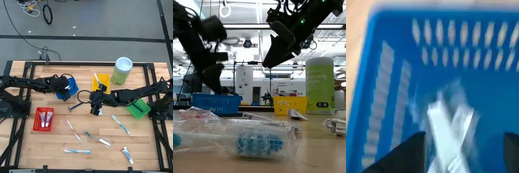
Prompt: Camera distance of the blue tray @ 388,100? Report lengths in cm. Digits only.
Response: 15

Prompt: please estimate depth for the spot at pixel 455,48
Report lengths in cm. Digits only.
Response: 15

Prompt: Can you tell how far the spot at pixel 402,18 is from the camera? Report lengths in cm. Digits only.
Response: 13

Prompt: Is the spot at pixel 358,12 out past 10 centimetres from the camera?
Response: yes

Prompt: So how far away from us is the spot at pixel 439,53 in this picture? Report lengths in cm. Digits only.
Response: 16

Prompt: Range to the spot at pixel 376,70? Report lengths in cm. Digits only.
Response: 13

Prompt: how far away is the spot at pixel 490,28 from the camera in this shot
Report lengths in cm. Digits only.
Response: 13

